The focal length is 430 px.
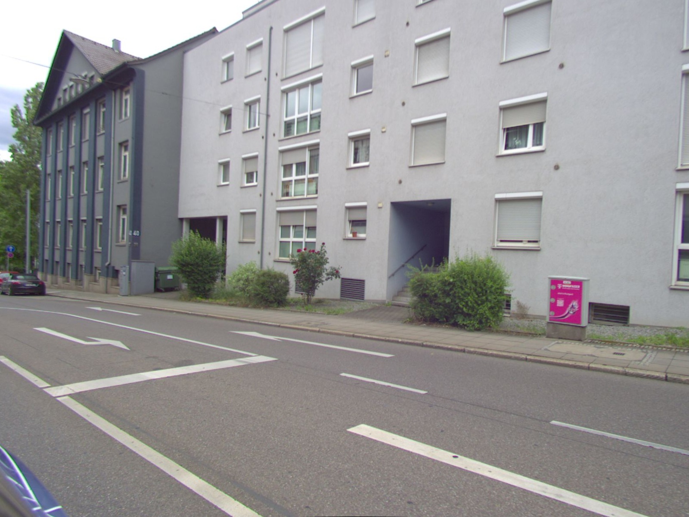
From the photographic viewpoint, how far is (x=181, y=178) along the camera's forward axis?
26.4m

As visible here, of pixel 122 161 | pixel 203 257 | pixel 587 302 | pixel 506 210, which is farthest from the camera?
pixel 122 161

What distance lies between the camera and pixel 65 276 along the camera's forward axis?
33.3m

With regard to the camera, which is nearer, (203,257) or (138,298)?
(203,257)

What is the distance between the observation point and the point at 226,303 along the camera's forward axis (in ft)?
58.9

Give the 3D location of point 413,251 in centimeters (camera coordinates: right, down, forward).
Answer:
(270, -26, 1675)

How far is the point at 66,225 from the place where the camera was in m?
33.3

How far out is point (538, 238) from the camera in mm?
12104

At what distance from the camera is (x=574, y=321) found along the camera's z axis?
8.71 m

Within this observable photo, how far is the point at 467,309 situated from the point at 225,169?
17517mm

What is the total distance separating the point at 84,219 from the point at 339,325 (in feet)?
86.9

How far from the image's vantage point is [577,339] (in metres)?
8.67

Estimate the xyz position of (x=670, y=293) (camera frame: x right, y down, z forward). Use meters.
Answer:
(7.67, 0.80, 9.85)

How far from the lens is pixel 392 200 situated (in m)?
15.5

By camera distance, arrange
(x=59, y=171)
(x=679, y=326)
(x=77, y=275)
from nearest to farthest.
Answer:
1. (x=679, y=326)
2. (x=77, y=275)
3. (x=59, y=171)

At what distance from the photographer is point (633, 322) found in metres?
10.5

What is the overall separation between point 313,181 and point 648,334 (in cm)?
1360

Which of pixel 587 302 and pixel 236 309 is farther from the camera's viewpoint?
pixel 236 309

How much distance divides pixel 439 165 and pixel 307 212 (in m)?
6.69

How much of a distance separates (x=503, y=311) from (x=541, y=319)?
2129 millimetres

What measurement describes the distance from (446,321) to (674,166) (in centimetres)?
642

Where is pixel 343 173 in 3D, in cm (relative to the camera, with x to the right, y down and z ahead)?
(-2, -329, 1712)

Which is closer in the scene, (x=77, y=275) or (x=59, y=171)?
(x=77, y=275)
